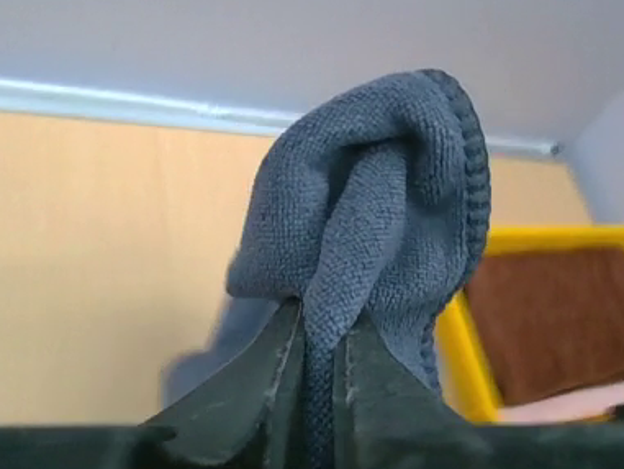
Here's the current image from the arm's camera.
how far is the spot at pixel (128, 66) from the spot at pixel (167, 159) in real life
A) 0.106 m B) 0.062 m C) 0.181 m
A) 0.106 m
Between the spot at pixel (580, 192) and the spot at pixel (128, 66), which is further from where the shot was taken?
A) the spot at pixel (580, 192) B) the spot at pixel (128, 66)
A) the spot at pixel (580, 192)
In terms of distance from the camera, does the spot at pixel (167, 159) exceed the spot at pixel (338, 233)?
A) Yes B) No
A) Yes
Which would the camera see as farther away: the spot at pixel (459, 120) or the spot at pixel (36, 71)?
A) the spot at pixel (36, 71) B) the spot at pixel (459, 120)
A) the spot at pixel (36, 71)
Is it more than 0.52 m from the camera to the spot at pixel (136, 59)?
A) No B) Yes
B) Yes
